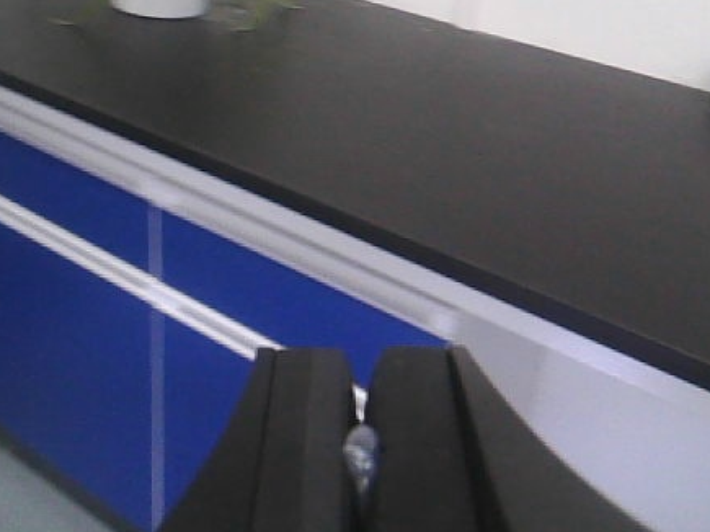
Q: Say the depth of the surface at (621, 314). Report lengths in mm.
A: Roughly 628 mm
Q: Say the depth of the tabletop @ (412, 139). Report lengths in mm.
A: Roughly 887 mm
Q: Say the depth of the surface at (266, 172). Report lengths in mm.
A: Roughly 782 mm
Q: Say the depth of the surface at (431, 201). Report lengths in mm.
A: Roughly 762 mm
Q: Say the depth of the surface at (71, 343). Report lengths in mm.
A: Roughly 1127 mm
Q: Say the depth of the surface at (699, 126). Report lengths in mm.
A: Roughly 1032 mm
